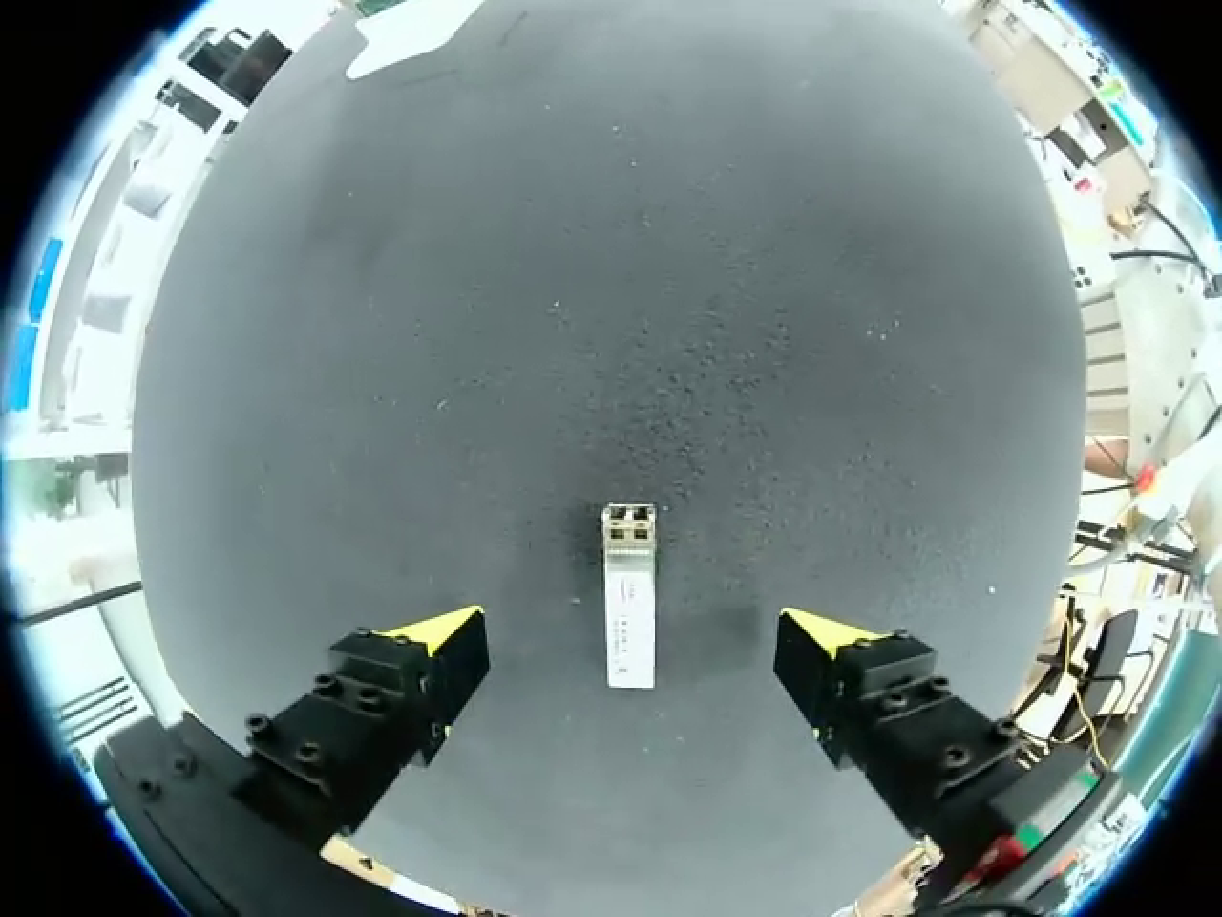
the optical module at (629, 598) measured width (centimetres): 1.3
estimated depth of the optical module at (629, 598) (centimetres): 10.4
